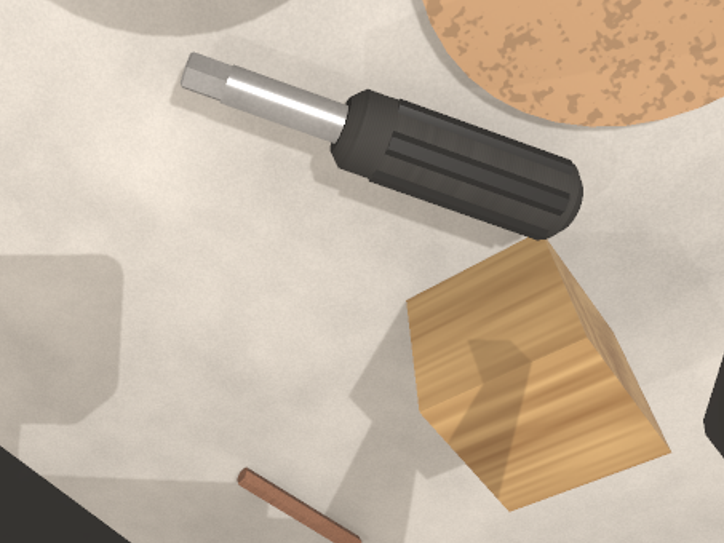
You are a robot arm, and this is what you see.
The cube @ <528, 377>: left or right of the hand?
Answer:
Right, that's it.
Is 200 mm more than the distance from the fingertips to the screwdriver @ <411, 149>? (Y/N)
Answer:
Y
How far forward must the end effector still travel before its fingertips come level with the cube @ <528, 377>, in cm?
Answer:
Roughly 5.0 cm ahead of the tips.
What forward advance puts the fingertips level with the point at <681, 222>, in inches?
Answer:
3.3 in more.
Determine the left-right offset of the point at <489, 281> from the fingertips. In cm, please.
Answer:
Close to 5.0 cm right.
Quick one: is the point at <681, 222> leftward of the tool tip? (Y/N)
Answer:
N
